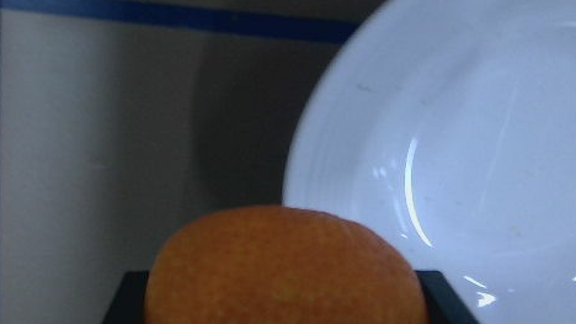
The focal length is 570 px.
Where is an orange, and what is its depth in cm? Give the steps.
Location: (267, 295)
Edges: (145, 296), (422, 296)
Size in the image = 422 - 145 = 277 px
Real size ~ 6.7 cm
Depth = focal length * real size / size in the image = 570 * 6.7 / 277 = 13.8 cm
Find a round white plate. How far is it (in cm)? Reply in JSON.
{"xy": [460, 131], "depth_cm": 23.6}
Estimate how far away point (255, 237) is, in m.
0.140
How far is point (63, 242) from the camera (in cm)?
26.9
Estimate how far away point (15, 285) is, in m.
0.278
